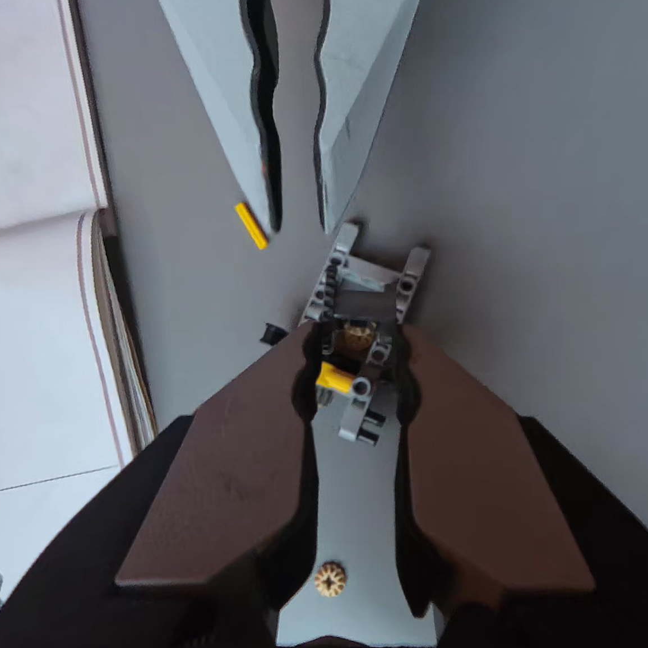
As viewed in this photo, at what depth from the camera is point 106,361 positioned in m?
0.199

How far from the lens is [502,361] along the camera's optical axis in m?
0.183

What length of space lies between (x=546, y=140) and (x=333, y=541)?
0.195 metres

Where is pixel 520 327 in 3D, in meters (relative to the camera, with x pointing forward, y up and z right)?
(0.185, -0.003, 0.083)

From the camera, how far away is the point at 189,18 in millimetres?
125

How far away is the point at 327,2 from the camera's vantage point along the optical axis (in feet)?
0.405

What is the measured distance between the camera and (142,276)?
224mm

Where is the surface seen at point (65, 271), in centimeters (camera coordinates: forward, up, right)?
(21.0, 2.1, -11.1)

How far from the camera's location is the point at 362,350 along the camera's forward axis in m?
0.176

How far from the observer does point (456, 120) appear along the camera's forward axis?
20.7cm

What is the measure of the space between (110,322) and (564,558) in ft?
0.645

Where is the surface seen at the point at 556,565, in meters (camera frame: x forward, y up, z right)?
(0.060, -0.036, 0.034)

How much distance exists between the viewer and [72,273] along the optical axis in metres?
0.208

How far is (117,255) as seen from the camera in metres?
0.229
